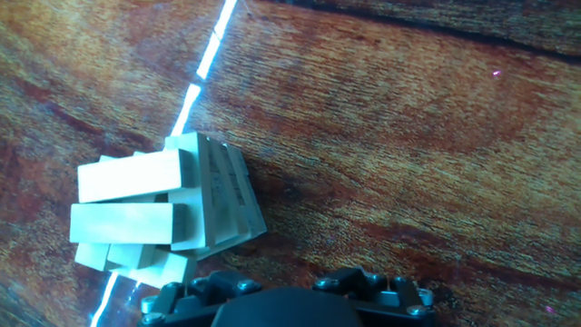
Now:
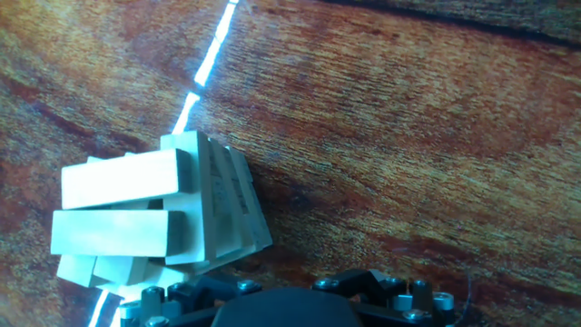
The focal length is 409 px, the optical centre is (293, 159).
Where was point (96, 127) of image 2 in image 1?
[105, 125]
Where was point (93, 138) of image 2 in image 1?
[101, 136]
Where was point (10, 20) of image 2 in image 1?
[22, 25]
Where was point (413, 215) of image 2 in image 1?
[392, 205]
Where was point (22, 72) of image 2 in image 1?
[34, 74]
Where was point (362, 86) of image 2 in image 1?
[347, 88]
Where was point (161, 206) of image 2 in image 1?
[166, 199]
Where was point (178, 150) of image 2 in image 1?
[180, 150]
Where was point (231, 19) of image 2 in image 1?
[227, 25]
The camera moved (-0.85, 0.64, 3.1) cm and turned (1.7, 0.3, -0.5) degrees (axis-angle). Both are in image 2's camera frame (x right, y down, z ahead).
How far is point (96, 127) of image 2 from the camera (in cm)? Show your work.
In image 1: (105, 125)
Lens distortion: small
Corrected for the turn = (105, 125) rotated by (-1.7, -0.3, 0.5) degrees = (103, 135)
Disparity in y = 135 - 127 = 8 px, too small to triangulate
Depth by eye ≈ 36.8 cm
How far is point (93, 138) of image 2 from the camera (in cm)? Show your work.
In image 1: (101, 136)
Lens distortion: small
Corrected for the turn = (101, 136) rotated by (-1.7, -0.3, 0.5) degrees = (99, 146)
Disparity in y = 146 - 138 = 8 px, too small to triangulate
Depth by eye ≈ 36.7 cm
